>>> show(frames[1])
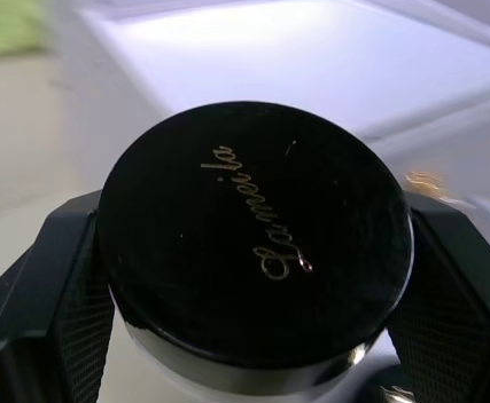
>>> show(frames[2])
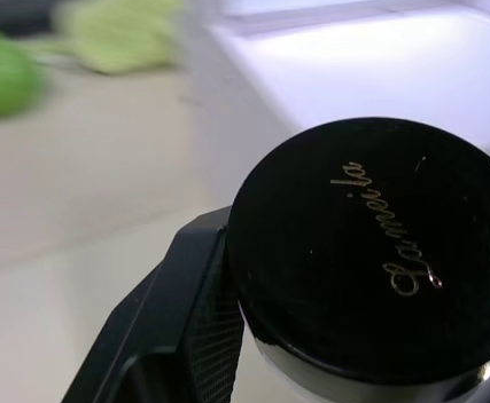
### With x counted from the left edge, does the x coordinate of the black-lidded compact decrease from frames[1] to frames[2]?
no

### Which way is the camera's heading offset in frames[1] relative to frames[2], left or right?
right

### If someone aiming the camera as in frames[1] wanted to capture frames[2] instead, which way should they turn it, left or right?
left

